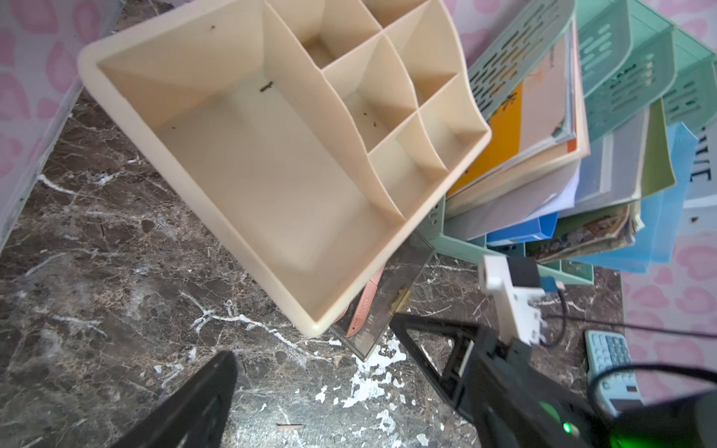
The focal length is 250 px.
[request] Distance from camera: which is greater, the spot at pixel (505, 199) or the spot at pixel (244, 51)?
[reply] the spot at pixel (505, 199)
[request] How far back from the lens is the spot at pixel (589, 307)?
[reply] ~0.567 m
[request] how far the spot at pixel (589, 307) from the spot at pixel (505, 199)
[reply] ~0.475 m
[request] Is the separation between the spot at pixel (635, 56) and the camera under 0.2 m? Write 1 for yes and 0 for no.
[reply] 0
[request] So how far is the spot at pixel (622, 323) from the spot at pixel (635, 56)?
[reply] ~0.568 m
